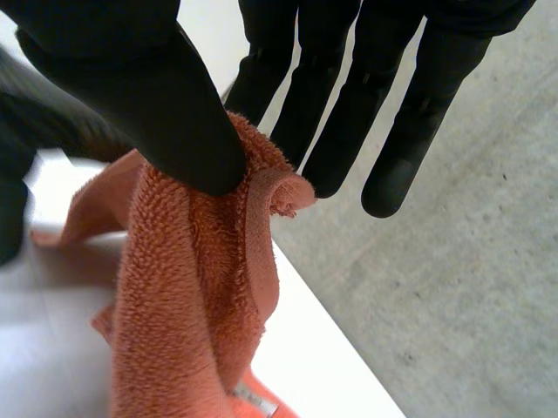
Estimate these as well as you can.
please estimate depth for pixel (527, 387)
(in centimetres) 55.0 cm
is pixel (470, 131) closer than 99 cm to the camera Yes
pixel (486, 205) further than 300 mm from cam Yes
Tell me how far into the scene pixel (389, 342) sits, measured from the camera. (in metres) 0.663 m
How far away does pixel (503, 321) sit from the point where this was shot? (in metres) 0.577 m
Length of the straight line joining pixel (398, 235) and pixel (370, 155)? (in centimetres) 17.9 cm
